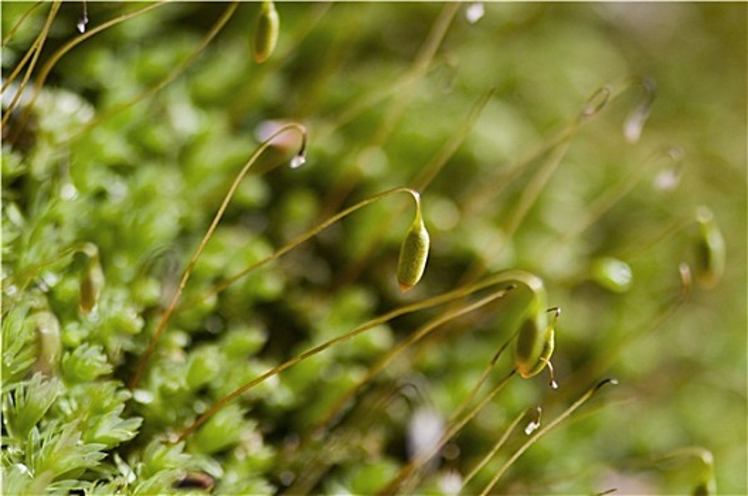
Q1. Estimate depth: the yellow-green capsule at (x=536, y=342).
A1. 0.050 m

Q2. Looking at this photo, what's the depth of the thin stem at (x=204, y=243)?
A2. 0.052 m

Q3. please estimate depth for the moss capsule at (x=412, y=254)
A3. 0.051 m

Q4. Tell me how far it is between the moss capsule at (x=412, y=254) and the thin stem at (x=204, y=243).
A4. 0.008 m

Q5. Need depth of point (x=174, y=216) from the camera.
A5. 0.063 m

